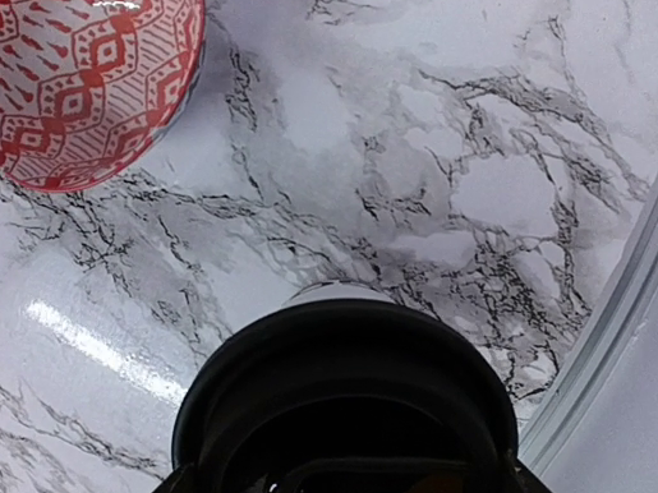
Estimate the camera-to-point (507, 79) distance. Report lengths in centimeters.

Close to 19.3 cm.

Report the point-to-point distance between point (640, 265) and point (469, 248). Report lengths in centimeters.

~11.3 cm

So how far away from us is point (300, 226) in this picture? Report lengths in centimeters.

About 20.4 cm.

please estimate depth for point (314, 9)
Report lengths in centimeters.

Estimated at 19.2 cm.

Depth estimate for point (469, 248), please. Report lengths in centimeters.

20.3 cm or so.

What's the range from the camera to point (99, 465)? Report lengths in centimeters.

Roughly 22.3 cm from the viewpoint.

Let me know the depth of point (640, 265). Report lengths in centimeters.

Somewhere near 21.1 cm.

